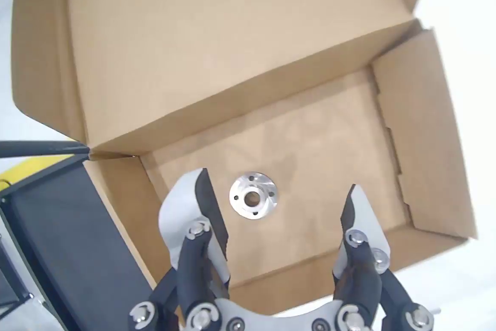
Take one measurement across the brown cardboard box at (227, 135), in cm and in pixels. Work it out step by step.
Real size ~ 33.7 cm
Opposite edges: (68, 135), (458, 135)
Size in pixels = 458 - 68 = 390 px
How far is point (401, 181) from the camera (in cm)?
24.4
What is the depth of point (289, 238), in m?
0.260
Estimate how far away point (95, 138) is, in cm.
17.2
